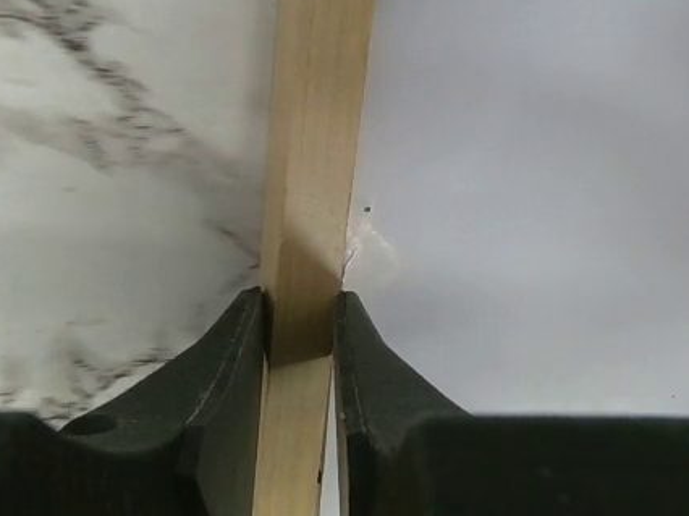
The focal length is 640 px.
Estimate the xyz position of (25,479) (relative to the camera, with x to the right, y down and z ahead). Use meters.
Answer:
(-0.019, 0.013, 0.038)

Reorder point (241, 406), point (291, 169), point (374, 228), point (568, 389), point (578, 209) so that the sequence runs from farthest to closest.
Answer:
1. point (568, 389)
2. point (578, 209)
3. point (374, 228)
4. point (291, 169)
5. point (241, 406)

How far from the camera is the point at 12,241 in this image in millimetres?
129

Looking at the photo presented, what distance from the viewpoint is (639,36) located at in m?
0.159

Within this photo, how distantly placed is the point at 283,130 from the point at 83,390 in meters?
0.078

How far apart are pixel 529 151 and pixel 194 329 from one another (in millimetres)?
95

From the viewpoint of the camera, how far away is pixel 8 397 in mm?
142

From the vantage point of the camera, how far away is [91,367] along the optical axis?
14.6 cm

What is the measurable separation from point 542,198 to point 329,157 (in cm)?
6.9

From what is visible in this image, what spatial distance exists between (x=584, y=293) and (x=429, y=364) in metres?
0.052

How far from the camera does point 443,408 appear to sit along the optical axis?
0.275ft

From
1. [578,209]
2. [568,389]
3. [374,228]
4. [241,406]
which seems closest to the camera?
[241,406]

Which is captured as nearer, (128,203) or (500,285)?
(128,203)

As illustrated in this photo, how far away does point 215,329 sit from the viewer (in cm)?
11.7

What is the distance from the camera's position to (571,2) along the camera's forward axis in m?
0.149

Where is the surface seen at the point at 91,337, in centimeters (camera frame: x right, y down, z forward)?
(-5.8, 1.8, 14.3)

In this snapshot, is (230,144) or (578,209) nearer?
(230,144)

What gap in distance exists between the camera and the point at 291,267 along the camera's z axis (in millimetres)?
137

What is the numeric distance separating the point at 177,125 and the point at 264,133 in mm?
19

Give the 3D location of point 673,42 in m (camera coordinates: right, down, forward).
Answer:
(0.085, -0.056, 0.163)

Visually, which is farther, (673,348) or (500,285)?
(673,348)

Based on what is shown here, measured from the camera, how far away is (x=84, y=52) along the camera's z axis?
0.119m

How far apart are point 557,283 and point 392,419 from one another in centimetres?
12.0
